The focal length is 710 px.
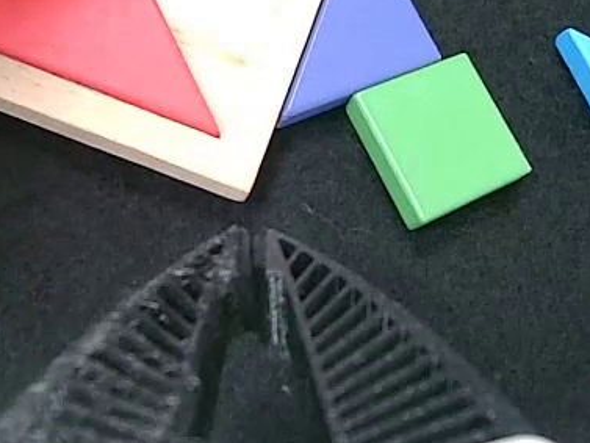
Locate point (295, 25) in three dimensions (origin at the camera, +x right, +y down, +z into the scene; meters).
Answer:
(0.000, -0.049, 0.173)

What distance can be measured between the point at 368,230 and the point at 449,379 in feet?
0.248

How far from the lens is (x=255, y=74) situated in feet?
0.552

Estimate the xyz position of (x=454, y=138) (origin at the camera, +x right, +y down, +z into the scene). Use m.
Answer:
(0.039, -0.020, 0.173)

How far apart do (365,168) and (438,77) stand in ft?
0.098

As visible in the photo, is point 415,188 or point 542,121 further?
point 542,121

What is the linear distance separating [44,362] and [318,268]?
0.203 ft

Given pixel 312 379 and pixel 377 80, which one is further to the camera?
pixel 377 80

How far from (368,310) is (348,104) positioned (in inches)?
2.98

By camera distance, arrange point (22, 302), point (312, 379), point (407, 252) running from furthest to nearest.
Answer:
1. point (407, 252)
2. point (22, 302)
3. point (312, 379)

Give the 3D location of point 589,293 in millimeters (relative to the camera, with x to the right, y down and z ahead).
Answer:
(74, 18, 181)

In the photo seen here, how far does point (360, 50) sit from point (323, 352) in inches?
3.67

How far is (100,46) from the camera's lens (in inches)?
6.33

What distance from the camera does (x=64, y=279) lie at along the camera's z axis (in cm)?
15.2

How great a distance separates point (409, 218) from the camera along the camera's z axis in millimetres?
170

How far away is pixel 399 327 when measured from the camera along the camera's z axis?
107mm

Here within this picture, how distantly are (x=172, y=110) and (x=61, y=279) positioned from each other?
0.043 metres

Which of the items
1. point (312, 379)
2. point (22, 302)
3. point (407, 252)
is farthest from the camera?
point (407, 252)

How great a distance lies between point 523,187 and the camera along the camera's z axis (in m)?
0.184

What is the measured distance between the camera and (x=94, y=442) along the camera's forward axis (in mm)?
89

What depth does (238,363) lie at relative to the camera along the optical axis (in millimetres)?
156

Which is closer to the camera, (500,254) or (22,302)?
(22,302)

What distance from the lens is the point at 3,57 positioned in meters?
0.155
